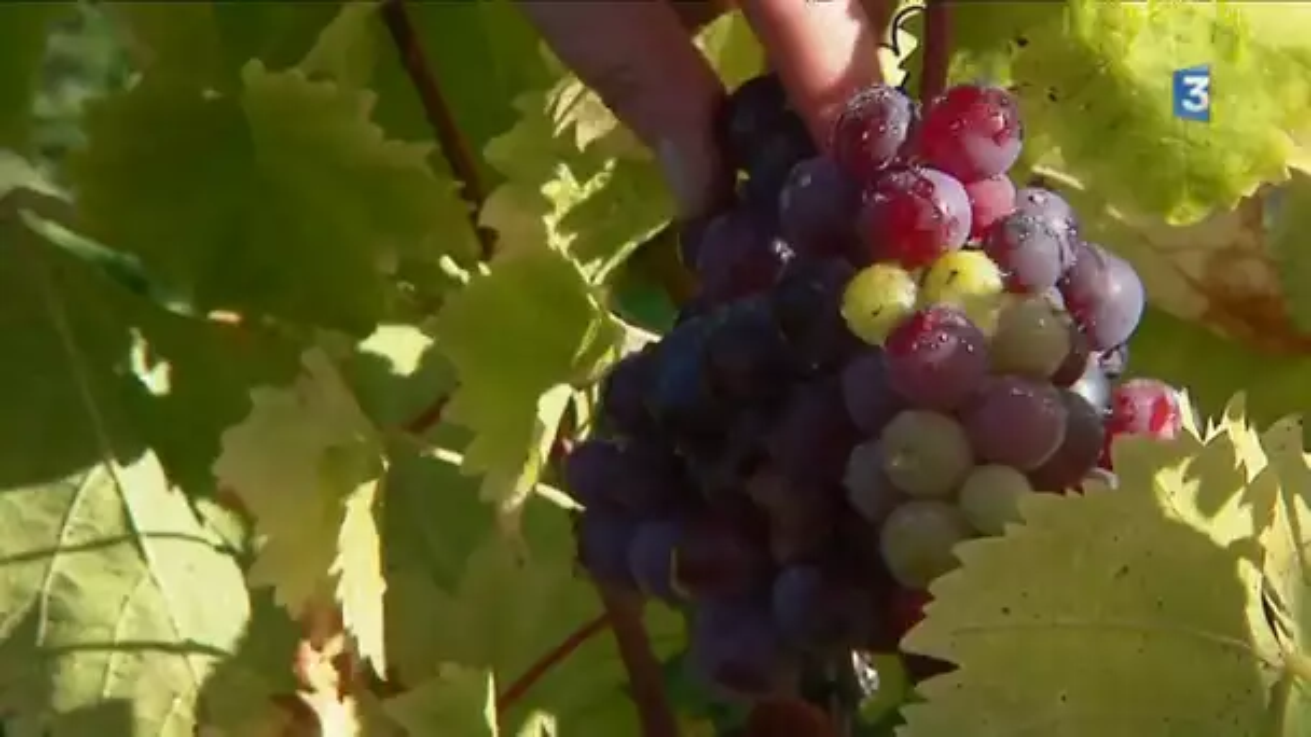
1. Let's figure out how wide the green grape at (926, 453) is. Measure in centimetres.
I'd say 1.4 cm.
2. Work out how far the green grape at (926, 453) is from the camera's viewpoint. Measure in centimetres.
42.5 cm from the camera.
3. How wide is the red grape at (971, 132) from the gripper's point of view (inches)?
It's about 0.7 in across.
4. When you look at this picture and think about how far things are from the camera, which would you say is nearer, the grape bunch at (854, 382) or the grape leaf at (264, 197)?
The grape bunch is closer.
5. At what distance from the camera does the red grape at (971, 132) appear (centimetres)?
43.5 cm.
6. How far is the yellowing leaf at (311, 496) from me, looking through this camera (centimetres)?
55.5 cm or so.
